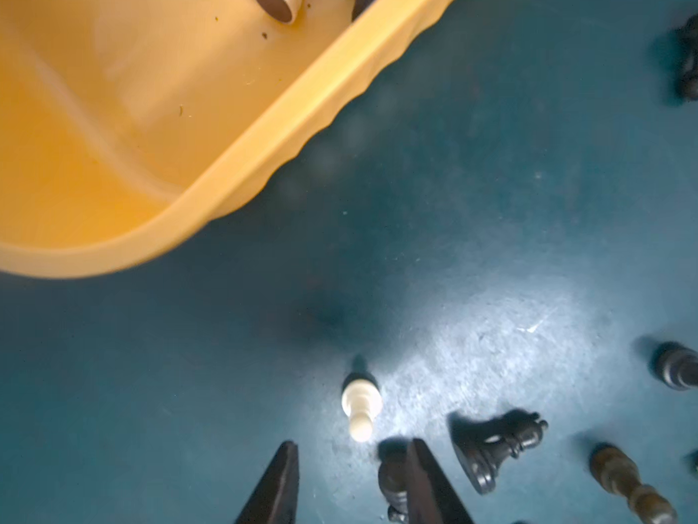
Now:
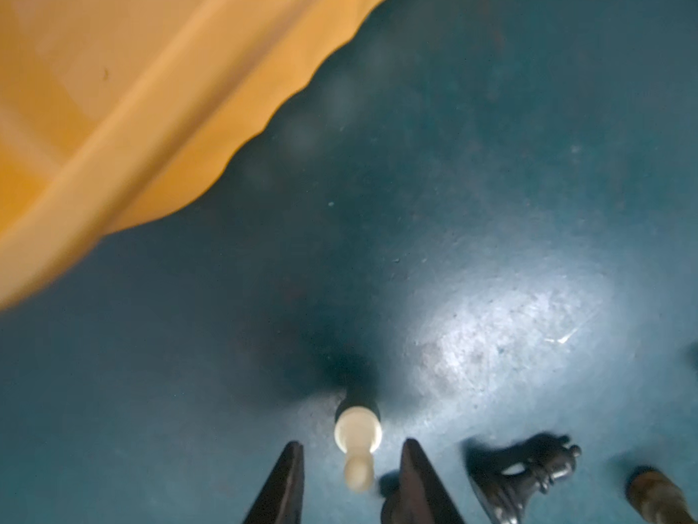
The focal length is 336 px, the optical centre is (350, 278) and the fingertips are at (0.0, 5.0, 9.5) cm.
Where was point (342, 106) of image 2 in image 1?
[355, 139]
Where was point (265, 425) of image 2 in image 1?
[284, 392]
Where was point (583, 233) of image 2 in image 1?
[545, 242]
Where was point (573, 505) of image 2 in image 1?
[544, 476]
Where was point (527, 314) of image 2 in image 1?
[501, 307]
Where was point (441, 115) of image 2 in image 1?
[432, 147]
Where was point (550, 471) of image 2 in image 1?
[520, 440]
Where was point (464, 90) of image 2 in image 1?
[451, 128]
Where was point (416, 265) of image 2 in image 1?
[411, 263]
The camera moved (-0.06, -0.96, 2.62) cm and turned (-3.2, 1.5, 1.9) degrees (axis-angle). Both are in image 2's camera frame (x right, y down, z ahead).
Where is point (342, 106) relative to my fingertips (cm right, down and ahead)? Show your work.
Match in image 1: (355, 139)
Lens distortion: small
With the camera's turn undone = (355, 139) rotated by (3.2, -1.5, -1.9) degrees = (341, 117)
Shift in y = 117 − 106 = 11 px
Pixels from centre = 117 − 278 = -161 px
Depth = (focal length × move down − pixels from centre × move ahead) ÷ shift = (336 × (-0.96) − (-161) × 2.62) ÷ 11 = (-322.56 − (-421.82)) ÷ 11 = 99.26 ÷ 11 = 9.0 cm
Right of the camera ≈ -0.2 cm
Down from the camera ≈ -4.3 cm
From the fingertips = (right, down, depth) − fingertips = (-0.2, -4.3, 9.0) − (0.0, 5.0, 9.5) = (-0.2, -9.3, -0.5) cm
Between the fingers? no
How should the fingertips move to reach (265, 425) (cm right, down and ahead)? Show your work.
Match in image 1: (284, 392)
Lens distortion: small
With the camera's turn undone = (284, 392) rotated by (3.2, -1.5, -1.9) degrees = (280, 374)
Shift in y = 374 − 425 = -51 px
Pixels from centre = 374 − 278 = 96 px
Depth = (focal length × move down − pixels from centre × move ahead) ÷ shift = (336 × (-0.96) − 96 × 2.62) ÷ (-51) = (-322.56 − 251.52) ÷ (-51) = -574.08 ÷ (-51) = 11.3 cm
Right of the camera ≈ -2.9 cm
Down from the camera ≈ 4.6 cm
From the fingertips = (right, down, depth) − fingertips = (-2.9, 4.6, 11.3) − (0.0, 5.0, 9.5) = (-2.9, -0.4, 1.8) cm
Between the fingers? no
